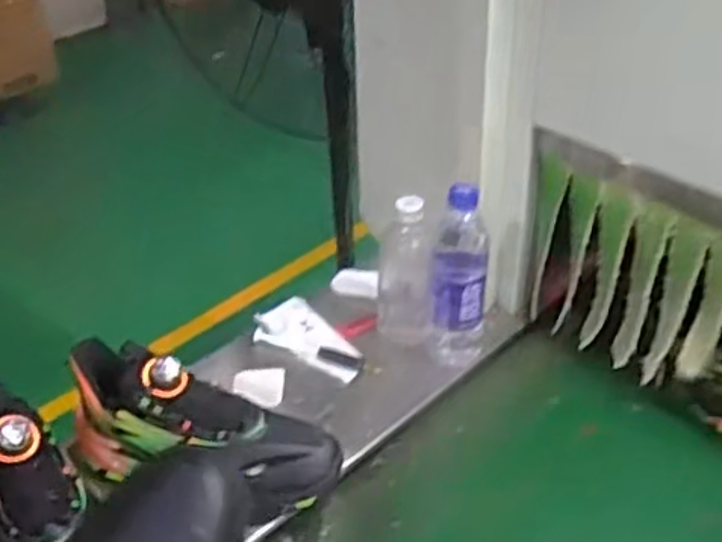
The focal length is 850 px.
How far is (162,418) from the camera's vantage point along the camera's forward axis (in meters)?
0.790

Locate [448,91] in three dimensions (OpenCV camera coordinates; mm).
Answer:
(95, -193, 909)

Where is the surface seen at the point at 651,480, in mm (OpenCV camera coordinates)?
(295, 213, 845)

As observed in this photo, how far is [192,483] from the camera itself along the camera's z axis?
0.451 metres

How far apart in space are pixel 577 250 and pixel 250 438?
40.1 cm

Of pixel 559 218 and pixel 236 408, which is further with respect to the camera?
pixel 559 218

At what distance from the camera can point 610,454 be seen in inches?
35.56

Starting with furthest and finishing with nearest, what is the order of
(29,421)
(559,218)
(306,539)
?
1. (559,218)
2. (306,539)
3. (29,421)

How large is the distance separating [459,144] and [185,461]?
1.835 feet

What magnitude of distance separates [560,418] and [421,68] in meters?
0.427

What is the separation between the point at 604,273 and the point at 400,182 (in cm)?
27.3

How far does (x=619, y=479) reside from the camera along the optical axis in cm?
86.1

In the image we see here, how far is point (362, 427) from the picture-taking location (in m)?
0.889

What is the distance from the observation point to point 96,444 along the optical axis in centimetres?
82.9

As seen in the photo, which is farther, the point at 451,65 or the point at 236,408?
the point at 451,65

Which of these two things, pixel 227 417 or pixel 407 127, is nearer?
pixel 227 417

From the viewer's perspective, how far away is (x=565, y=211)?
91.4cm

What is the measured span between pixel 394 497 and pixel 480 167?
14.00 inches

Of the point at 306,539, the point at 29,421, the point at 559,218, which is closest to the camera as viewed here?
the point at 29,421

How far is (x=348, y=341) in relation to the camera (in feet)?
3.264

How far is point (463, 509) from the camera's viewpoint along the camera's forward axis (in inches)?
33.80

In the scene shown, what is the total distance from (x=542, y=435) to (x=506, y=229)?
23.8 cm

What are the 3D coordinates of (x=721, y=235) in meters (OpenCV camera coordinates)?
(0.341, -0.034, 0.786)
